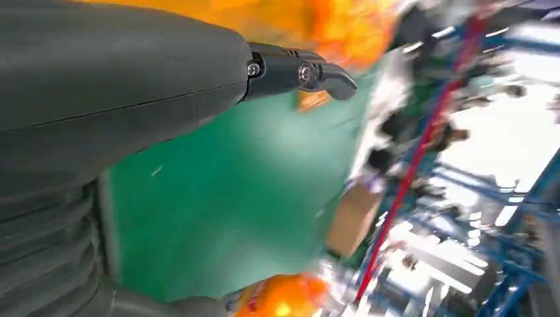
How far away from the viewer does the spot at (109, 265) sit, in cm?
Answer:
about 31.5 cm
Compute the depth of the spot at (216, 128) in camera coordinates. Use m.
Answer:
about 0.374 m
